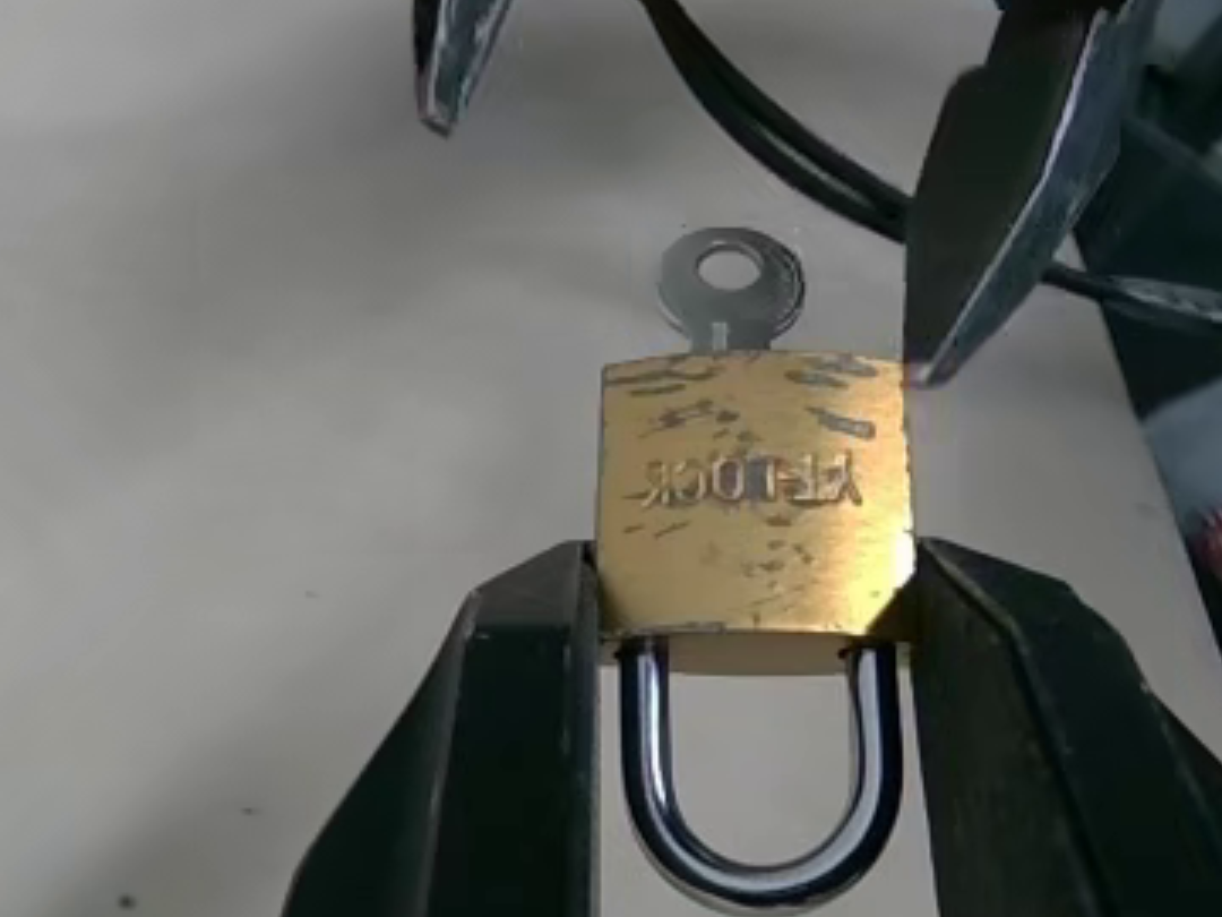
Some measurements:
### What's the minimum gripper opening that fits around the brass padlock located at 755,548 (cm)? Answer in a sentence.
It measures about 2.2 cm.

